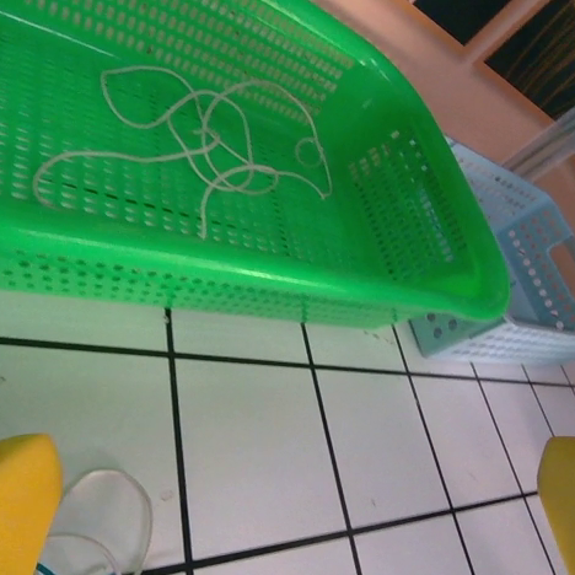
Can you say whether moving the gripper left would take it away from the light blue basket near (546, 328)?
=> Yes.
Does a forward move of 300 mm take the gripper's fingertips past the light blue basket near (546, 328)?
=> Yes.
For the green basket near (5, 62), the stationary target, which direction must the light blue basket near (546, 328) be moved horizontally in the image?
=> left
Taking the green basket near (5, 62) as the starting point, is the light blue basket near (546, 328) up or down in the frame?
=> down
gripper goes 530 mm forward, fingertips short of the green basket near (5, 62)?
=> No.
